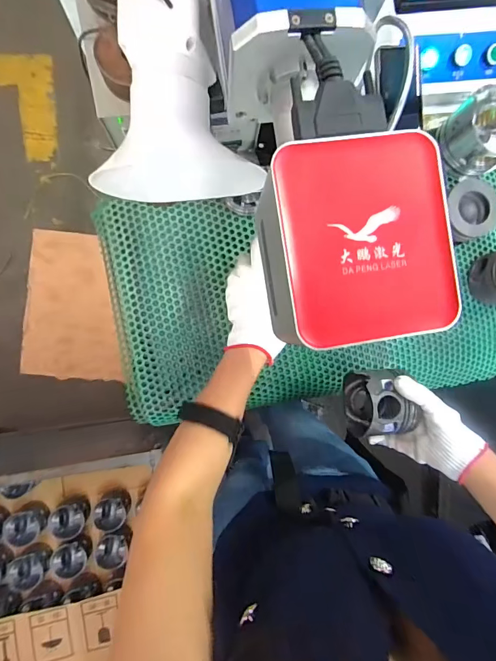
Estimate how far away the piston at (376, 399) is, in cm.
53.0
